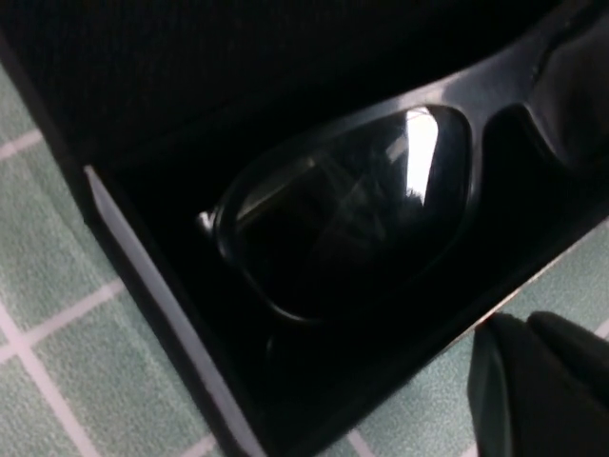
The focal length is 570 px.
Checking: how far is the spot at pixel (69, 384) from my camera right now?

123 millimetres

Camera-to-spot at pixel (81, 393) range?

124 millimetres

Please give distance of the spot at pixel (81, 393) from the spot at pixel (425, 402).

78 millimetres

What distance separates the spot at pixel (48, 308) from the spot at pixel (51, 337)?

6 millimetres

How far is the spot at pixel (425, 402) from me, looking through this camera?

137 millimetres

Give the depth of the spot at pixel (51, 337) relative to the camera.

126 millimetres

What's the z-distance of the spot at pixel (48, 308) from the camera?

127 millimetres

